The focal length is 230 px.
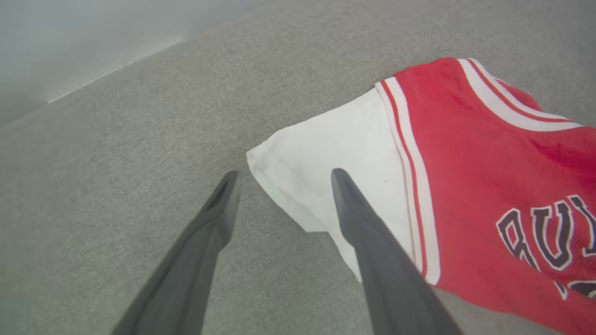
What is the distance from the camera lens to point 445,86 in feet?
0.649

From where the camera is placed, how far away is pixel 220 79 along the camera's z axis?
20.5 centimetres

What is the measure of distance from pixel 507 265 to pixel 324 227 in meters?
0.145

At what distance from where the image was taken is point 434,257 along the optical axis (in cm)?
16.8

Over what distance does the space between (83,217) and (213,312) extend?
0.124 metres

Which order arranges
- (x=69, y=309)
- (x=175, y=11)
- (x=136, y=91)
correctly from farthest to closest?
(x=175, y=11), (x=136, y=91), (x=69, y=309)

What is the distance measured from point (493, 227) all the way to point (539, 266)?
0.049 m

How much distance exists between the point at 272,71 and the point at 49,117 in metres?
0.205

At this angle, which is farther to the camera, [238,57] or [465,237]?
[238,57]

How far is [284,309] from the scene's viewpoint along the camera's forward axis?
160 millimetres

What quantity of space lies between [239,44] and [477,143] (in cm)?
23.1

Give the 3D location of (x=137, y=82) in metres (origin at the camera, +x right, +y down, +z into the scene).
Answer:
(-0.146, -0.071, 0.203)

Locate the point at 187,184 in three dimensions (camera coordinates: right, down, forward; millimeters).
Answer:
(-86, 19, 177)

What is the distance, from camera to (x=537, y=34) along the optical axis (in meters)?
0.238

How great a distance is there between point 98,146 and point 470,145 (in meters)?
0.311

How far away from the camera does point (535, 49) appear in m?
0.232

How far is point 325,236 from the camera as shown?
0.173 meters

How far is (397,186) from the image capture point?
0.184m

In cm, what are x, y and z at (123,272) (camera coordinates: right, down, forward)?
(-12.6, 8.2, 15.9)

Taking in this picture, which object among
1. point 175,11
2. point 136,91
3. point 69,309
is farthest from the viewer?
point 175,11

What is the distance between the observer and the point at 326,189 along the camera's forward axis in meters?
0.180

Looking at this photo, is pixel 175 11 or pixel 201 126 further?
pixel 175 11
